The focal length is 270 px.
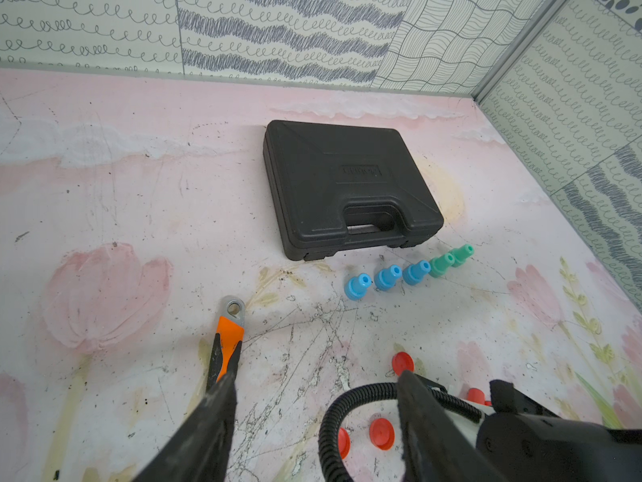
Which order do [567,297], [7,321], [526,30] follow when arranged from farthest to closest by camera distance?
[526,30] → [567,297] → [7,321]

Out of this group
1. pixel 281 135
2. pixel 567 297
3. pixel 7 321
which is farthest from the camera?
pixel 567 297

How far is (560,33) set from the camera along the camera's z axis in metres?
0.64

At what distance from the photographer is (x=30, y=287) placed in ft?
0.84

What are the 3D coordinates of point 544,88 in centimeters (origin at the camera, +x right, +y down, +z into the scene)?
(57.1, -36.5, 68.8)

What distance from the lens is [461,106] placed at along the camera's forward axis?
0.73m

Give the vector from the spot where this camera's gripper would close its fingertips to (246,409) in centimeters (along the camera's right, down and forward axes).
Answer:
(-7.2, 10.6, 17.1)

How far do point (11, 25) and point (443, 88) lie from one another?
869 mm

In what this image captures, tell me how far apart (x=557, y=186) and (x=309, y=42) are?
69.7 cm

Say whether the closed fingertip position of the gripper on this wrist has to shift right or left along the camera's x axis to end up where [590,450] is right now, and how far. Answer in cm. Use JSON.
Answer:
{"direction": "right", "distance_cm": 11.9}

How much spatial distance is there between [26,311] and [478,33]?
92.7 cm

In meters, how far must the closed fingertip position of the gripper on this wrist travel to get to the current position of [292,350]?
0.22

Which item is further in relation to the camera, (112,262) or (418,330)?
(418,330)

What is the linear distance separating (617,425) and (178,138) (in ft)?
2.43

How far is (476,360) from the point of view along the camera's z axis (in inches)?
14.80

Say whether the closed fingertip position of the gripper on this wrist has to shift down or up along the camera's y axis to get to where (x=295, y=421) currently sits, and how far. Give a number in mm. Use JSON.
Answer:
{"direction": "down", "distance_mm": 122}

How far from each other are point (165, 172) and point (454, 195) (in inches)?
19.82

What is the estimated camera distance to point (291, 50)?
508 millimetres

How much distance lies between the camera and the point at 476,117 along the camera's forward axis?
2.382 ft

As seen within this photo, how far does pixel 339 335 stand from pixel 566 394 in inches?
13.76

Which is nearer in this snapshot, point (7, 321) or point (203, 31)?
point (7, 321)

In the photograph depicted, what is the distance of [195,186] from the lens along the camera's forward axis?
361mm

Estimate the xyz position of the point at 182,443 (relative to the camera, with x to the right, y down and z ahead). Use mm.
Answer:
(-33, 46, 66)

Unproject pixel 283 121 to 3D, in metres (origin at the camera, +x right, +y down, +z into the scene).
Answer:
(-0.053, -0.159, 0.379)

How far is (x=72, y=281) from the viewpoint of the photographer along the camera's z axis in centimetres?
26.9

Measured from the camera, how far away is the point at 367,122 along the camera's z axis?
21.92 inches
